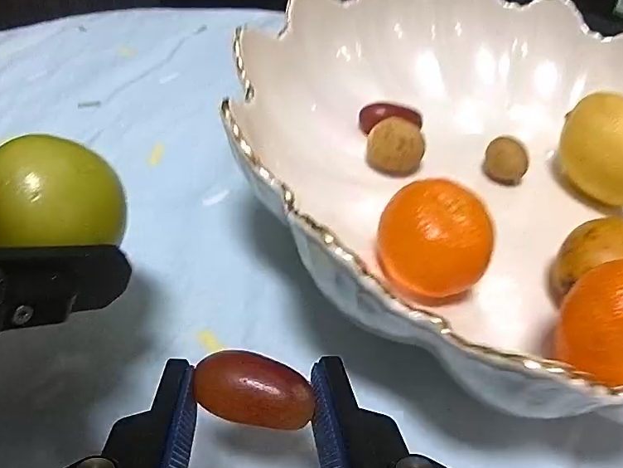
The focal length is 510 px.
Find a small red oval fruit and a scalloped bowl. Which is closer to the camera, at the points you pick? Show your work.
Small red oval fruit: pixel (242, 387), depth ~ 11.4 cm
Scalloped bowl: pixel (485, 65), depth ~ 27.8 cm
Compare the depths: 11.4 < 27.8
Answer: small red oval fruit
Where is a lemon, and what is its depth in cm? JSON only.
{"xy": [610, 148], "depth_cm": 19.7}
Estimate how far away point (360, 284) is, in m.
0.122
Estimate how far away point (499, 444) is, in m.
0.153
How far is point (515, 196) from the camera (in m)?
0.229
